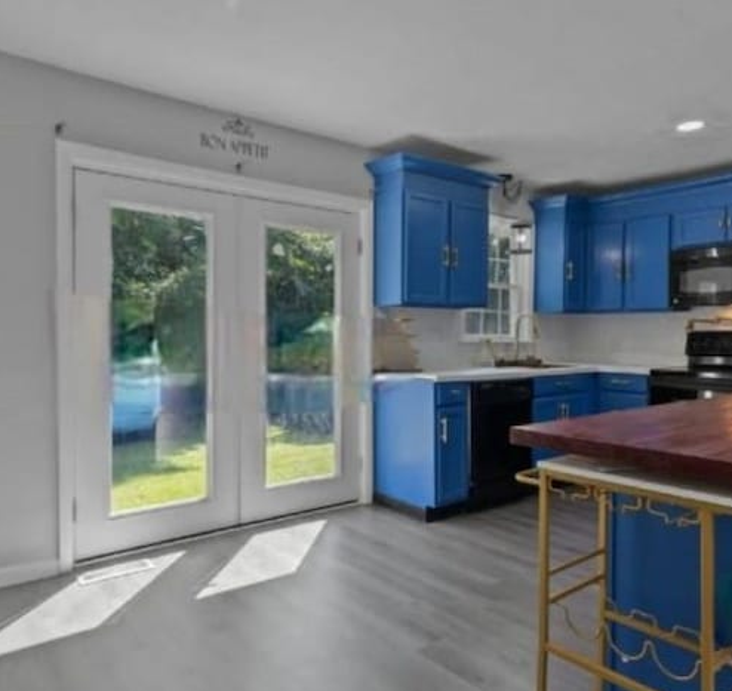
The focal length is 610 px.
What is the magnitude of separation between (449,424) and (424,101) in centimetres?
191

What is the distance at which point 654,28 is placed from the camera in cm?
238

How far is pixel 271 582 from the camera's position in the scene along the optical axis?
287cm

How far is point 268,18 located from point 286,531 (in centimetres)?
263

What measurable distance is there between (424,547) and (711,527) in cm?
234

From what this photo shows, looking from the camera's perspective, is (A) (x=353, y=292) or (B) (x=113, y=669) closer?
(B) (x=113, y=669)

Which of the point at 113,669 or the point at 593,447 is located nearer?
the point at 593,447

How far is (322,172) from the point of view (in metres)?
3.87

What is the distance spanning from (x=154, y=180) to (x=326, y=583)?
2201 mm

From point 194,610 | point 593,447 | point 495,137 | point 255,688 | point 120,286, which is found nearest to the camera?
point 593,447

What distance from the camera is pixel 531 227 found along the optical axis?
5252mm

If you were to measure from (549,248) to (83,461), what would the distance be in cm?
385

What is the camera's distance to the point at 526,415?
429 cm

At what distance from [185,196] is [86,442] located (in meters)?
1.37

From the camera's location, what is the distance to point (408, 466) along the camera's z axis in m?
3.95

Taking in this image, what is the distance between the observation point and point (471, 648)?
88.5 inches

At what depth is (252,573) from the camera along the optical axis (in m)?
2.98

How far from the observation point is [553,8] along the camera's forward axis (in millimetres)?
2248

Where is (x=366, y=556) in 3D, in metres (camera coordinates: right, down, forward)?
(0.01, 1.09, 3.18)

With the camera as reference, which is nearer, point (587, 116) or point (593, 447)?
point (593, 447)

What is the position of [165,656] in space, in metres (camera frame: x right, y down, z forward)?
(-0.71, 1.11, 2.25)

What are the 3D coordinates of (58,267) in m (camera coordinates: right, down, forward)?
(-1.44, -0.37, 2.97)

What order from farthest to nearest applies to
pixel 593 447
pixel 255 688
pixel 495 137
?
pixel 495 137 → pixel 255 688 → pixel 593 447
